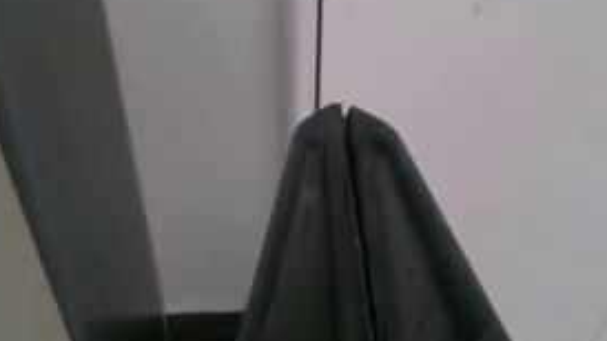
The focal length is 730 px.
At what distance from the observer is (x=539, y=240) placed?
50.6 cm

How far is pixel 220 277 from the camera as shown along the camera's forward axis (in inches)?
35.93

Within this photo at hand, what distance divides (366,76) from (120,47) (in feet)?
1.144

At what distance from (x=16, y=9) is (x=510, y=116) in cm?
30.1

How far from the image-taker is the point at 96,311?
1.900 ft

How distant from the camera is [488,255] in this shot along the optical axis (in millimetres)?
514

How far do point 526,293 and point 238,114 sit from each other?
1.122ft

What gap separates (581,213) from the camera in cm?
49.1

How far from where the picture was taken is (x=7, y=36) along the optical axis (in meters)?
0.406

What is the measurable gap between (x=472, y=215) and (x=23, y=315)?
333mm

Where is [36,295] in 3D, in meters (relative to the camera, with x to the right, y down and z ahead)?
(-0.192, 0.090, 0.515)

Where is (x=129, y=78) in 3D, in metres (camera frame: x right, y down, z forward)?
(-0.171, -0.090, 0.706)

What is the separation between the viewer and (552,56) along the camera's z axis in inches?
16.02

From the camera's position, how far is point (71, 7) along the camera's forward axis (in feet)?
1.792

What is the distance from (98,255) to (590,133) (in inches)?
15.15

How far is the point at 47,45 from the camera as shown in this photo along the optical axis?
0.479m

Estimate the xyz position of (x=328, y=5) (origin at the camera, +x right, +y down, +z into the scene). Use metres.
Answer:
(0.013, -0.087, 0.383)
